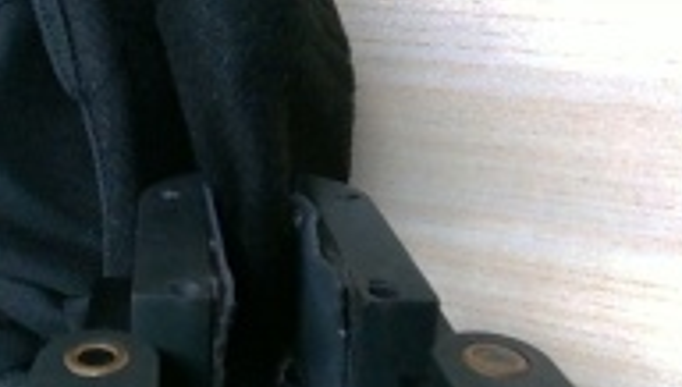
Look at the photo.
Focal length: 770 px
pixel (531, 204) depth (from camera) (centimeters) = 14.3
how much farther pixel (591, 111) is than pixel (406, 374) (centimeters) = 6.1
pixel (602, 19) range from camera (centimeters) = 13.7
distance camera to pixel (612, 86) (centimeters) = 13.8
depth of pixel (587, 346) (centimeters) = 14.4
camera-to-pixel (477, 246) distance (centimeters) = 14.6
